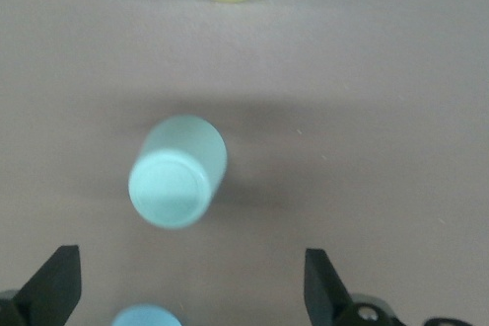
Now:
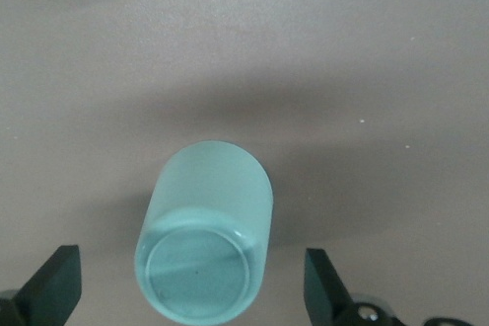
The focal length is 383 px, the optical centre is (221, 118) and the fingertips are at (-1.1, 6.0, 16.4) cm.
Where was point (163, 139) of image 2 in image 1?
[158, 111]
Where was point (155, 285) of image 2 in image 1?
[140, 192]
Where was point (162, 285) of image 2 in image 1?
[145, 193]
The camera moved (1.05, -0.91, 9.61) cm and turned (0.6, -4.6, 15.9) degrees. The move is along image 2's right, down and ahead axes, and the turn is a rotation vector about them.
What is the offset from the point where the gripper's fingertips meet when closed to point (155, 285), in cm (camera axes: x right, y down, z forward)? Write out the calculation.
In image 1: (140, 192)
Lens distortion: small
With the camera's turn undone = (140, 192) rotated by (-0.6, 4.6, -15.9) degrees = (195, 210)
Shift in y = 210 − 285 = -75 px
Pixels from centre = 210 − 118 = 92 px
Depth = (focal length × move down − pixels from centre × move ahead) / shift = (383 × (-0.91) − 92 × 9.61) / (-75) = (-348.53 − 884.12) / (-75) = -1232.65 / (-75) = 16.4 cm
Right of the camera = (x − centre x) × depth / focal length = (155 − 221) × 16.4 / 383 = -2.8 cm
Down from the camera = (y − centre y) × depth / focal length = (285 − 118) × 16.4 / 383 = 7.2 cm
Offset = (right, down, depth) − fingertips = (-2.8, 7.2, 16.4) − (-1.1, 6.0, 16.4) = (-1.7, 1.2, 0.0) cm
Between the fingers? maybe
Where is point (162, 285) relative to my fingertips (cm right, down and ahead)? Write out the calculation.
In image 1: (145, 193)
Lens distortion: small
With the camera's turn undone = (145, 193) rotated by (-0.6, 4.6, -15.9) degrees = (200, 210)
Shift in y = 210 − 285 = -75 px
Pixels from centre = 210 − 118 = 92 px
Depth = (focal length × move down − pixels from centre × move ahead) / shift = (383 × (-0.91) − 92 × 9.61) / (-75) = (-348.53 − 884.12) / (-75) = -1232.65 / (-75) = 16.4 cm
Right of the camera = (x − centre x) × depth / focal length = (162 − 221) × 16.4 / 383 = -2.5 cm
Down from the camera = (y − centre y) × depth / focal length = (285 − 118) × 16.4 / 383 = 7.2 cm
Offset = (right, down, depth) − fingertips = (-2.5, 7.2, 16.4) − (-1.1, 6.0, 16.4) = (-1.4, 1.2, 0.0) cm
Between the fingers? maybe
